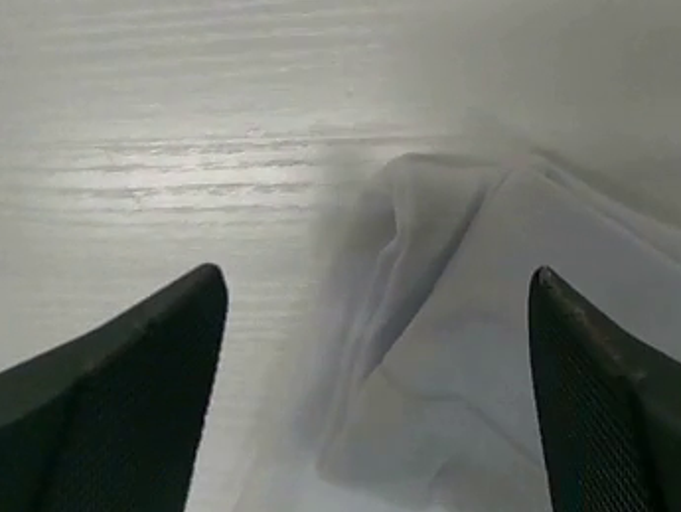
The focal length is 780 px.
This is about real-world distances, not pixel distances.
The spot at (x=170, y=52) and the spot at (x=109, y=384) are 12.6 cm apart.
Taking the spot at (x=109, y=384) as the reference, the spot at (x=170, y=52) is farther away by 10.4 cm.
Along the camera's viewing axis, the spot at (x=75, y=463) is 9.0 cm out.
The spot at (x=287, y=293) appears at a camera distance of 20.7 cm.
